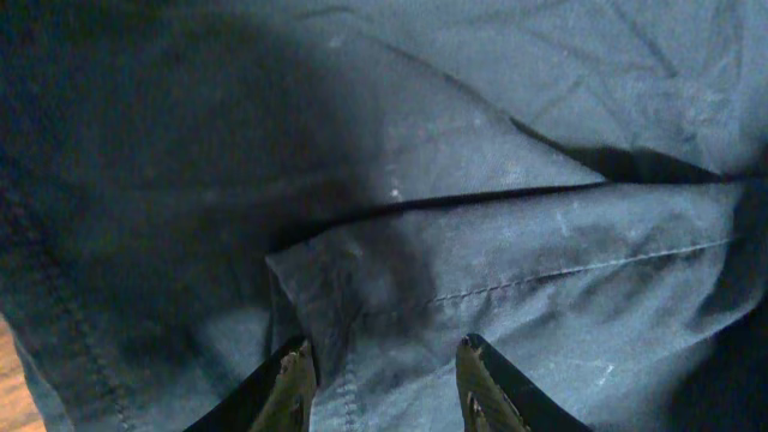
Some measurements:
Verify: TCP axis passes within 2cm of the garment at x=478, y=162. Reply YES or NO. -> NO
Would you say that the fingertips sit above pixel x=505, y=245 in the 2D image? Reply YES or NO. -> NO
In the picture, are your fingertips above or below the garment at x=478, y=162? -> below
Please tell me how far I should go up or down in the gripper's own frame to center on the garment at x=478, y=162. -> 3.3cm up
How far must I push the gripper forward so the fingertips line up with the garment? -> 4.8cm
